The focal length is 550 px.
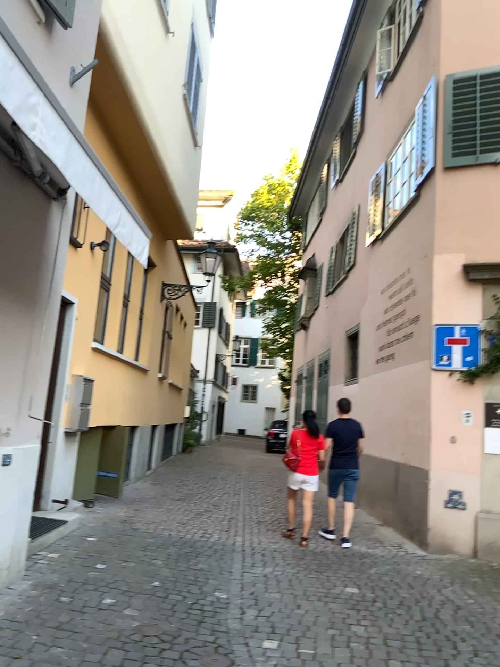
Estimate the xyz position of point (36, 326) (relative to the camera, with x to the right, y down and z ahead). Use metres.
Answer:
(-1.58, 0.00, 4.12)

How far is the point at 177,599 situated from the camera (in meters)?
4.14

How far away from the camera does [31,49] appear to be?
3934 millimetres

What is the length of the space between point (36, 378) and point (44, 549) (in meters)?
1.67

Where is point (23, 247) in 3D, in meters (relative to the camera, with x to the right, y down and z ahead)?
(-1.60, -0.56, 3.93)

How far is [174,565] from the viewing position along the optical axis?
16.1 ft

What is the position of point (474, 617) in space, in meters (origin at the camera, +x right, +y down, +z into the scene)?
(1.78, 2.30, 4.38)

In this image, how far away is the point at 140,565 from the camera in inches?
188

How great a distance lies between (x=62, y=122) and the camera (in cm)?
247

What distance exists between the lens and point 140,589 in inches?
167

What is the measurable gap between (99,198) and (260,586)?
11.1 ft

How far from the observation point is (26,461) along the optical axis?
417 centimetres

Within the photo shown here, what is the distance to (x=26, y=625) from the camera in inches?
132

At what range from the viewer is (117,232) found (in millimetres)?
3691

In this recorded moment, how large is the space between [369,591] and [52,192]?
419 centimetres
